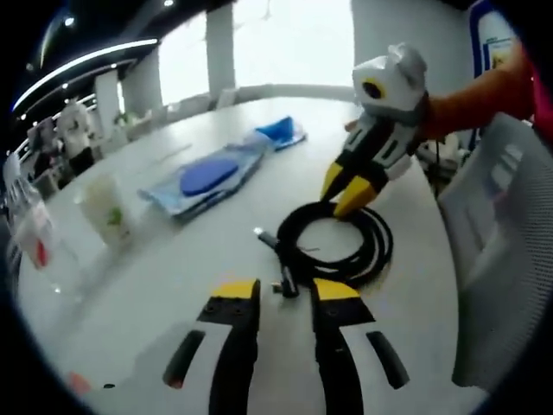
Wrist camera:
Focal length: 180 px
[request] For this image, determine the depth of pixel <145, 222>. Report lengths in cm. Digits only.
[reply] 19.0
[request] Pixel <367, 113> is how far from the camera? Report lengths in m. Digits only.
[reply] 0.192
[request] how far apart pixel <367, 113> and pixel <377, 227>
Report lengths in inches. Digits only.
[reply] 5.5
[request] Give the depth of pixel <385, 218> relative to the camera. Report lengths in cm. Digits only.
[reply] 18.9
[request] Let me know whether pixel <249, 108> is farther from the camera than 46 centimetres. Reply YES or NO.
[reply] YES
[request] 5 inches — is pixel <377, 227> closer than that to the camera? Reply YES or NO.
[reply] NO
